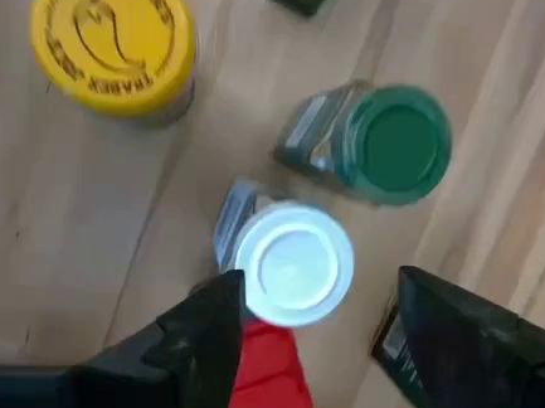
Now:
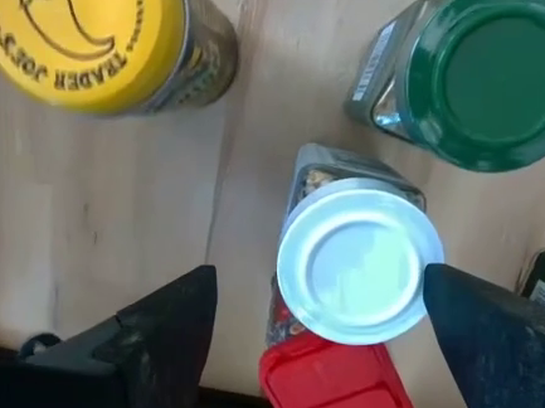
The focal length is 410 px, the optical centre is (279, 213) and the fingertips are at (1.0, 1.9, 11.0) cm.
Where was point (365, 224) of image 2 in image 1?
[303, 233]
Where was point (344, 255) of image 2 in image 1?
[286, 255]
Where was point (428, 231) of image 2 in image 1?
[345, 244]
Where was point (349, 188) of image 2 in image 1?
[292, 205]
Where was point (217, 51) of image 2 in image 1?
[189, 87]
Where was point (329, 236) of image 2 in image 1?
[277, 240]
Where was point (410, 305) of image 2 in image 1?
[327, 298]
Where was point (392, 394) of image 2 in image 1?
[295, 381]
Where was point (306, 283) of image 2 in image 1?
[257, 276]
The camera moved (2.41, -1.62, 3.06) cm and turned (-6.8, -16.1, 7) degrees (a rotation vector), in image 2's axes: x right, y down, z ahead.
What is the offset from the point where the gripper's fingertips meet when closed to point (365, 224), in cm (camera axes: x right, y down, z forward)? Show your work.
Same point in image 1: (303, 233)
Lens distortion: small
Corrected for the turn = (303, 233) rotated by (6.8, 16.1, -7) degrees = (423, 173)
Shift in x = 423 - 365 = 58 px
Pixels from centre = 423 - 279 = 144 px
Depth = (focal length * move right - pixels from centre * move ahead) / shift = (410 * 2.41 - 144 * 3.06) / 58 = (988.1 - 440.64) / 58 = 547.46 / 58 = 9.4 cm
Right of the camera = (x - centre x) * depth / focal length = (365 - 279) * 9.4 / 410 = 2.0 cm
Down from the camera = (y - centre y) * depth / focal length = (224 - 213) * 9.4 / 410 = 0.3 cm
Offset = (right, down, depth) - fingertips = (2.0, 0.3, 9.4) - (1.0, 1.9, 11.0) = (1.0, -1.6, -1.6) cm
Would the fingertips close on that exact spot? no
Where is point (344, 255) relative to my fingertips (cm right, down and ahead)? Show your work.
Same point in image 1: (286, 255)
Lens distortion: small
Corrected for the turn = (286, 255) rotated by (6.8, 16.1, -7) degrees = (407, 198)
Shift in x = 407 - 344 = 63 px
Pixels from centre = 407 - 279 = 128 px
Depth = (focal length * move right - pixels from centre * move ahead) / shift = (410 * 2.41 - 128 * 3.06) / 63 = (988.1 - 391.68) / 63 = 596.42 / 63 = 9.5 cm
Right of the camera = (x - centre x) * depth / focal length = (344 - 279) * 9.5 / 410 = 1.5 cm
Down from the camera = (y - centre y) * depth / focal length = (255 - 213) * 9.5 / 410 = 1.0 cm
Offset = (right, down, depth) - fingertips = (1.5, 1.0, 9.5) - (1.0, 1.9, 11.0) = (0.5, -0.9, -1.5) cm
Would the fingertips close on that exact spot? maybe
